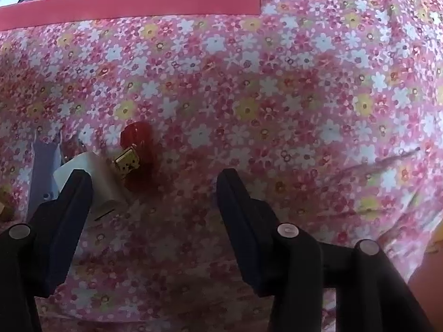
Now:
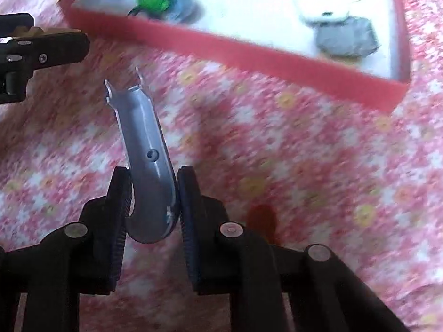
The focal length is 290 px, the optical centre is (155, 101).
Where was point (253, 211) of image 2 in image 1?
[127, 130]
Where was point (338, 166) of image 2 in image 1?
[206, 71]
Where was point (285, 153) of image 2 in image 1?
[151, 73]
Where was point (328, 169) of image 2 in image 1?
[197, 76]
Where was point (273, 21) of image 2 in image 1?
out of view
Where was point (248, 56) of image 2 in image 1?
[105, 4]
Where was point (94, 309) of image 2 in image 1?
hidden
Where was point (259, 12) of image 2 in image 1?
out of view
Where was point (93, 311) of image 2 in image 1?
hidden
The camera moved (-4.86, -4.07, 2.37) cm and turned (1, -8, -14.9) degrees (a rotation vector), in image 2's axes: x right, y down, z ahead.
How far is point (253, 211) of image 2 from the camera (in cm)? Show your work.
Same point in image 1: (127, 130)
Lens distortion: too large to triangulate
Estimated depth: about 14.1 cm
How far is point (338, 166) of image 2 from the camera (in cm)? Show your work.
Same point in image 1: (206, 71)
Lens distortion: too large to triangulate
Estimated depth: about 14.0 cm
